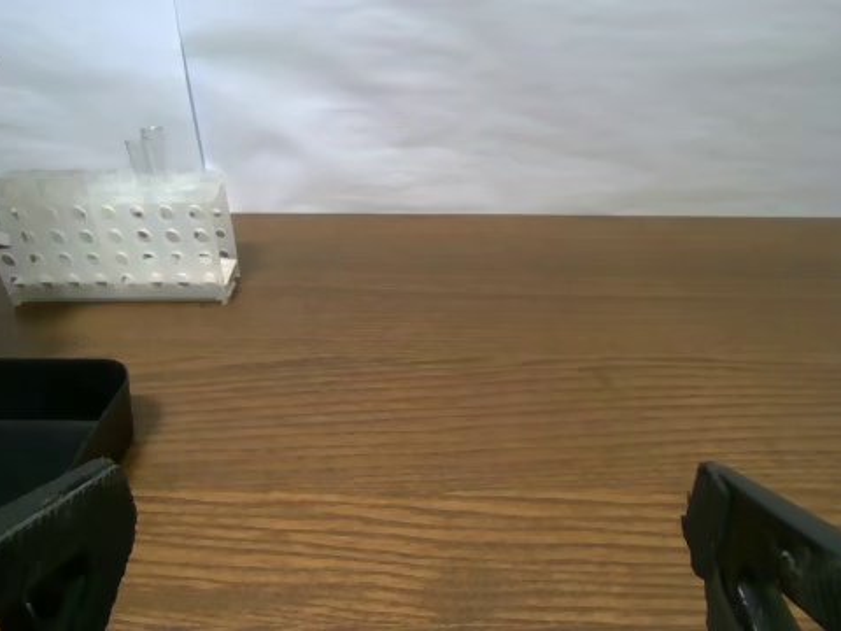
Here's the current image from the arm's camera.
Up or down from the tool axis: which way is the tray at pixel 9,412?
down
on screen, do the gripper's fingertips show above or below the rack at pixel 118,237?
below
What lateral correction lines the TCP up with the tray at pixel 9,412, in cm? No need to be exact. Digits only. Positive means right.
-25
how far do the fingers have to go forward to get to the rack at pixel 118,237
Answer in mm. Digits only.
347
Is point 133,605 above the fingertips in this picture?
no
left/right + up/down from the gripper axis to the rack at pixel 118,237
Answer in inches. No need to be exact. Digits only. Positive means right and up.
(-9, -3)
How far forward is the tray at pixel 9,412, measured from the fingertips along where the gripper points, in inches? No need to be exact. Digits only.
8
